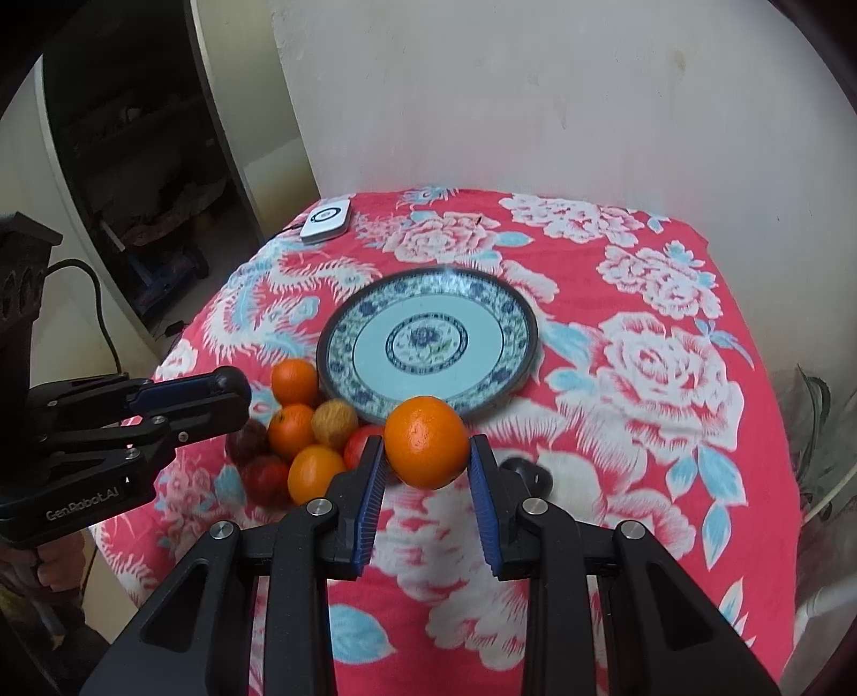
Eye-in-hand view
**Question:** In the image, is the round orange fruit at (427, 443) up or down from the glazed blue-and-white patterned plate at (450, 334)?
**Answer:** Down.

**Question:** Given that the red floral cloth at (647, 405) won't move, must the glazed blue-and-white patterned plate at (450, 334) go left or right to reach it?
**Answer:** Right.

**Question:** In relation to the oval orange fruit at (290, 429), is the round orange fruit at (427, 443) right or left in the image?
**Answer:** Right.

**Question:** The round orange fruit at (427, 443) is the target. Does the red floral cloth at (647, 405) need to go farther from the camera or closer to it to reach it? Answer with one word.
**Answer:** Closer.

